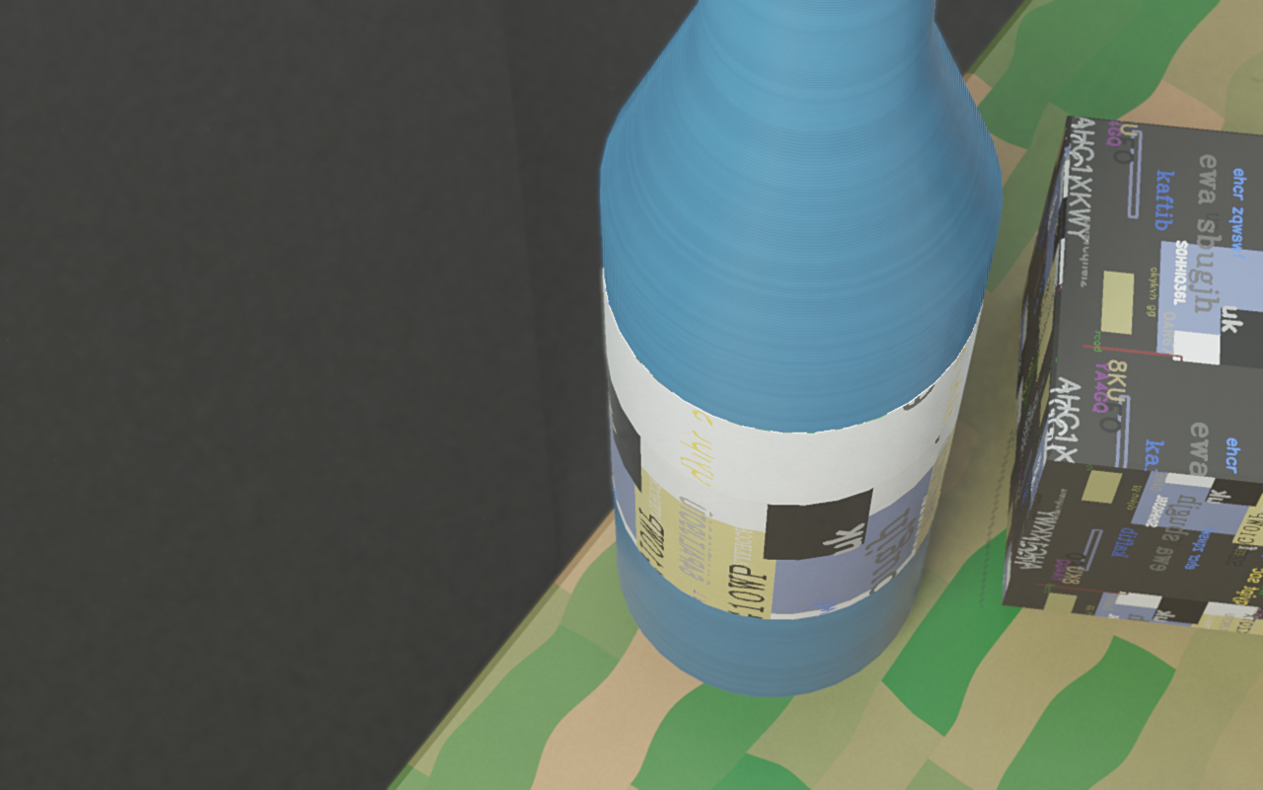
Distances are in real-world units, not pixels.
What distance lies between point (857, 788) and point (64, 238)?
368mm

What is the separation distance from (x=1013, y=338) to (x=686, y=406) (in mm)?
151

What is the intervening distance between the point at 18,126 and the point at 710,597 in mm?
331

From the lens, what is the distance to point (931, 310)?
14.48 inches

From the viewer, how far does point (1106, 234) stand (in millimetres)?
457

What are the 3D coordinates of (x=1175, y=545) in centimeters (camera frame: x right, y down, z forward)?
(9.8, 2.7, 46.2)

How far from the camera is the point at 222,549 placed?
987 millimetres

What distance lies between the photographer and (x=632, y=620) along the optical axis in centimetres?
49.7

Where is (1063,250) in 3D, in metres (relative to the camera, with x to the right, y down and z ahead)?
(0.077, -0.026, 0.456)

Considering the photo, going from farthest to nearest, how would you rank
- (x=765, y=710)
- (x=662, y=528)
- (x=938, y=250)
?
(x=765, y=710) → (x=662, y=528) → (x=938, y=250)

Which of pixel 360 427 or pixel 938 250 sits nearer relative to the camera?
pixel 938 250

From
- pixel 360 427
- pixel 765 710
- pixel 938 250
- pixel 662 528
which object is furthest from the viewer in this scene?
pixel 360 427

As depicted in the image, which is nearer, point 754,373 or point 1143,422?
point 754,373

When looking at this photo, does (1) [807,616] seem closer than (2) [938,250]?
No

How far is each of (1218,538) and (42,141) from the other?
1.276ft

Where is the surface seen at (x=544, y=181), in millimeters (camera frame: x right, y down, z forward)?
(-51, -125, 1500)

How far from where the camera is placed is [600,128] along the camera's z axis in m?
1.516

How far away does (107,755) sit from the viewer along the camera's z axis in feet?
3.291

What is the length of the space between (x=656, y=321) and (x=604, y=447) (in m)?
1.047

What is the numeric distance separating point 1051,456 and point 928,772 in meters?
0.077

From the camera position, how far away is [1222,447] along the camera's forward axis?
43.8 centimetres

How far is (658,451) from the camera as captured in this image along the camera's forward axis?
41.3cm

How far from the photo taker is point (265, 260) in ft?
2.888
